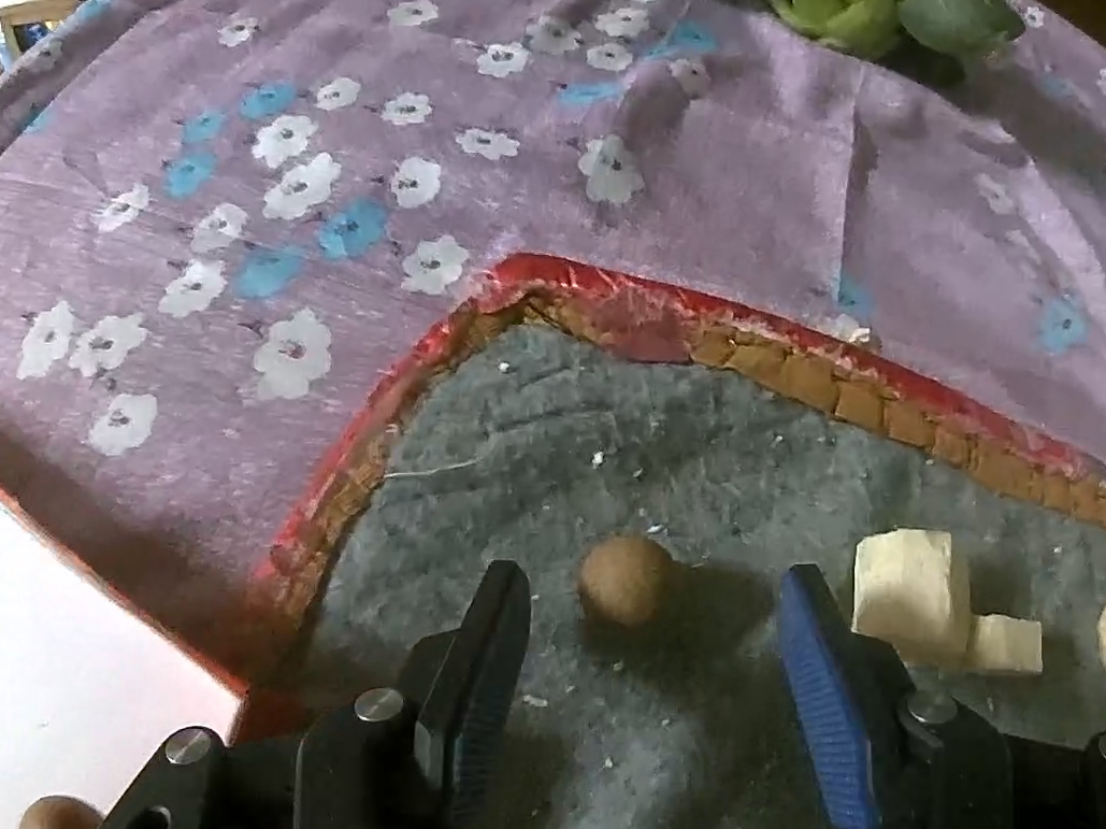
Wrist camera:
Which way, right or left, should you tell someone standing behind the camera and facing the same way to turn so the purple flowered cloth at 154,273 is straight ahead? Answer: left
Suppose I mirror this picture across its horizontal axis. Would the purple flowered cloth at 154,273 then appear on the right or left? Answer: left
